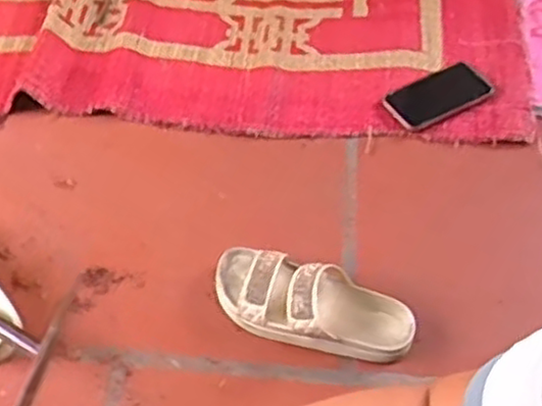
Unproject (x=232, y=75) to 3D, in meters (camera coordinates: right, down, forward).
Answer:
(-0.056, -0.182, 1.052)

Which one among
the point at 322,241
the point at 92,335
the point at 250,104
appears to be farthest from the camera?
the point at 250,104

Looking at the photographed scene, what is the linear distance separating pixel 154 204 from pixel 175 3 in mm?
403

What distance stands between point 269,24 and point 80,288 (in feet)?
1.662

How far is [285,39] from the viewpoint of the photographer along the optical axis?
109.0 cm

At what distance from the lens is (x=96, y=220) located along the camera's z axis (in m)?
0.887

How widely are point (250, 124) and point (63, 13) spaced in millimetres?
334

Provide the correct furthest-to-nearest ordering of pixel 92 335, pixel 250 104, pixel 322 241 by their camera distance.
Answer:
pixel 250 104 → pixel 322 241 → pixel 92 335

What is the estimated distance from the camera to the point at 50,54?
102.5cm

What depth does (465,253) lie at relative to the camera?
91.1 cm

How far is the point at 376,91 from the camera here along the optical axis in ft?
3.409

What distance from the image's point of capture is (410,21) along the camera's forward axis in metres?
1.116

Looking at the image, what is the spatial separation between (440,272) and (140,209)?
378 mm

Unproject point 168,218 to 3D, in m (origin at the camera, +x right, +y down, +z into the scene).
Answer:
(-0.126, 0.019, 0.896)

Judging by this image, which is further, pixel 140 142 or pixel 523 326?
pixel 140 142

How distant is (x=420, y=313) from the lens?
2.870ft

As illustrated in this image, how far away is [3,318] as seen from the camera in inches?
30.31

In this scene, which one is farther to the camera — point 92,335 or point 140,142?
point 140,142

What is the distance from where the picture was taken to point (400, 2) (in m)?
1.133

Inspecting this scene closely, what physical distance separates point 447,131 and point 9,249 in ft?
1.914

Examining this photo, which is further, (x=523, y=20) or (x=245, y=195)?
(x=523, y=20)

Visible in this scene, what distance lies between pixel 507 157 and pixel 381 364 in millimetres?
360

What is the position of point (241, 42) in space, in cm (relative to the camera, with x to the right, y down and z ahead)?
(-4.4, -24.0, 109.7)
